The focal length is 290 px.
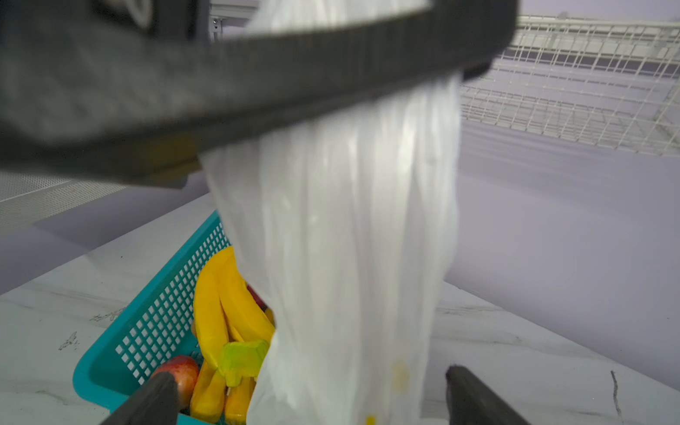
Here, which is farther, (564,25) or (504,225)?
(504,225)

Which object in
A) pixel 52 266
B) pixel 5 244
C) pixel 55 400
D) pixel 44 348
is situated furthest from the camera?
pixel 52 266

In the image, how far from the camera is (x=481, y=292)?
0.569m

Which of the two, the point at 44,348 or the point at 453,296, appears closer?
the point at 44,348

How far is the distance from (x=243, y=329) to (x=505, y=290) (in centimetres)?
45.4

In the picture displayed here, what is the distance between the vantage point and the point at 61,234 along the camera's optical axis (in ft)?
1.641

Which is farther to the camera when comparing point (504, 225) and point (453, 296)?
point (453, 296)

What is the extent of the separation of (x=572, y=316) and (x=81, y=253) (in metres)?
0.899

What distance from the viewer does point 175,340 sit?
15.00 inches

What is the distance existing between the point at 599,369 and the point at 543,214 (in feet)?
0.731

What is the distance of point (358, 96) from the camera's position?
0.048 meters

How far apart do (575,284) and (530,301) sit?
6.9cm

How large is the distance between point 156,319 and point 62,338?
0.578 ft

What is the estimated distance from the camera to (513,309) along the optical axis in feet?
1.812

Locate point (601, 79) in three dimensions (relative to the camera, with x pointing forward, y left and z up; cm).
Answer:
(37.3, -29.5, 14.2)

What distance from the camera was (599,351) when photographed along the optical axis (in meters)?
0.511

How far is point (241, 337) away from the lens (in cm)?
33.0

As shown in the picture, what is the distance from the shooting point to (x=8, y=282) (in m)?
0.452

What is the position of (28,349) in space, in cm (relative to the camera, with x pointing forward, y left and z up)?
(35.9, 43.6, -18.1)

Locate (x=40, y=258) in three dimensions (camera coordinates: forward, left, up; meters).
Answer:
(0.482, 0.559, -0.081)

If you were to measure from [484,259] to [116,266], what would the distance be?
2.192 ft

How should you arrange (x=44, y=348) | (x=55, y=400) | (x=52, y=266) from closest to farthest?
(x=55, y=400) < (x=44, y=348) < (x=52, y=266)

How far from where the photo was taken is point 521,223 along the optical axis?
49.2cm
